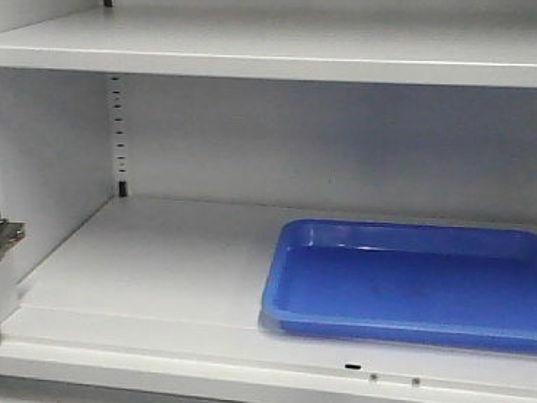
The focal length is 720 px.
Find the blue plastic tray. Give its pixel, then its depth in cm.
(514, 284), 84.1 cm
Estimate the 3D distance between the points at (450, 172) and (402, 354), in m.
0.408
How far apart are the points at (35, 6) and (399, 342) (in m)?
0.563
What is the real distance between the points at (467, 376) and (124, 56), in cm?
44.6
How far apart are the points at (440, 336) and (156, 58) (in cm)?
39.1
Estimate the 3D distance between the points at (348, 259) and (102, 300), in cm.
31.1
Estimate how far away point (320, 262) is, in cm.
89.8
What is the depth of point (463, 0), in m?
0.936
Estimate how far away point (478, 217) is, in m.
1.045
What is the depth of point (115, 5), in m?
1.011
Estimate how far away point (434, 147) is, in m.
1.014
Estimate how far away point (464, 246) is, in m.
0.917
